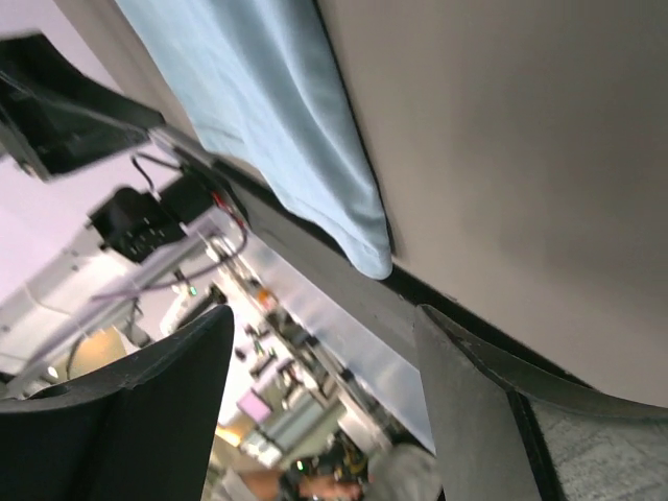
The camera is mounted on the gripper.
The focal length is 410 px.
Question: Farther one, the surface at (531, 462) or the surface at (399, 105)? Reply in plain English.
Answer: Of the surface at (531, 462) and the surface at (399, 105), the camera is farther from the surface at (399, 105).

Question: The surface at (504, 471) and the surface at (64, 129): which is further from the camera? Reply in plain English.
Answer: Seen from the camera, of the surface at (504, 471) and the surface at (64, 129) the further one is the surface at (64, 129).

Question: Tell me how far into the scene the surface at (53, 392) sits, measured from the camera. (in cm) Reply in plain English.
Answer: The distance between the camera and the surface at (53, 392) comes out to 7 cm.

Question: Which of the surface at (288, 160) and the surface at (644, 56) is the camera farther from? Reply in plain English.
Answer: From the camera's viewpoint, the farther of the surface at (288, 160) and the surface at (644, 56) is the surface at (288, 160).

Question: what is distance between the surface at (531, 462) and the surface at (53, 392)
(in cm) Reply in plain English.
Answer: The real-world distance between the surface at (531, 462) and the surface at (53, 392) is approximately 8 cm.

